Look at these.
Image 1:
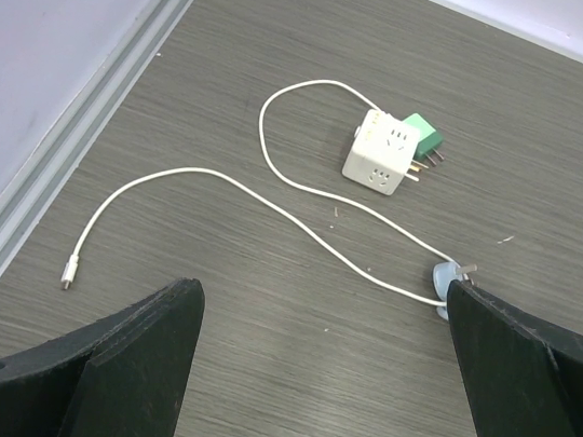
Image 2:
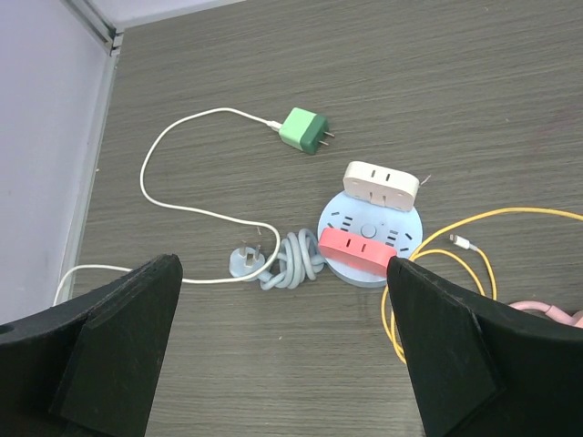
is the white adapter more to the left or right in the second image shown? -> right
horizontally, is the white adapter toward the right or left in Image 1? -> right
